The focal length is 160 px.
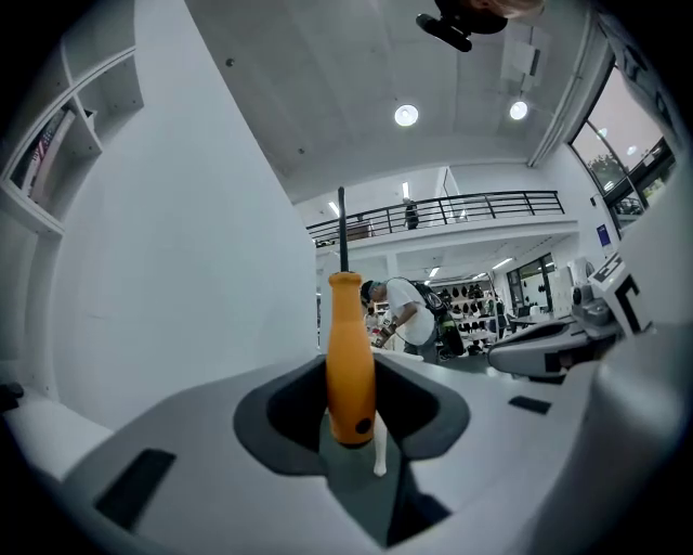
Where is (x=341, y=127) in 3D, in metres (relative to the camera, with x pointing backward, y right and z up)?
(-3.553, -0.192, 4.101)

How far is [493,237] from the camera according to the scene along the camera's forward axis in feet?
10.39

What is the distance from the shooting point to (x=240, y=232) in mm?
1050

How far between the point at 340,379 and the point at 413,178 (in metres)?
6.54

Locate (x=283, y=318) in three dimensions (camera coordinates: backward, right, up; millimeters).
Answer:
(-1417, -603, -387)

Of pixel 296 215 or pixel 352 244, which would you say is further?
pixel 352 244

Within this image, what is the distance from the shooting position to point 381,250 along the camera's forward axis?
3980 millimetres

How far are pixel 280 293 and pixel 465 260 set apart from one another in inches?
211.75

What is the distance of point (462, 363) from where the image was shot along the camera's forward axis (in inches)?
98.68

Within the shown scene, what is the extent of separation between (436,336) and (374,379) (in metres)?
1.47

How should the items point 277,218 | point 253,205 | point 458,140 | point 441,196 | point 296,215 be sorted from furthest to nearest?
point 441,196
point 458,140
point 296,215
point 277,218
point 253,205

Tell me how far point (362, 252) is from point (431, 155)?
3582 millimetres

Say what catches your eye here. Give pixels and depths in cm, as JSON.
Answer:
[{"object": "screwdriver", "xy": [351, 369], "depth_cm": 7.8}]

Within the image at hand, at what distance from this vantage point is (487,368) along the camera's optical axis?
6.816 ft

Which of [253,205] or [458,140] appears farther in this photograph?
[458,140]

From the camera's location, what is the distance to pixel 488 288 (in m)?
3.08

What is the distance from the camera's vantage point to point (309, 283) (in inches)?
80.60

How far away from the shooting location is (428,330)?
4.135ft
